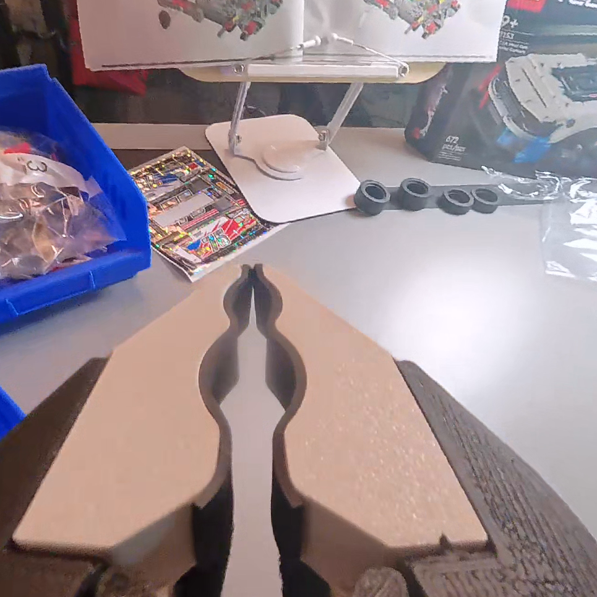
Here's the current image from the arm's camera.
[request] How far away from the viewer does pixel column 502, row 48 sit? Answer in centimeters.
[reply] Looking through the camera, pixel column 502, row 48 is about 65.8 centimeters away.
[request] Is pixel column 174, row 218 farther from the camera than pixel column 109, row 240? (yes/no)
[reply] Yes.
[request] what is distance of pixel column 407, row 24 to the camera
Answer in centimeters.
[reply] The photo places pixel column 407, row 24 at a depth of 57.7 centimeters.
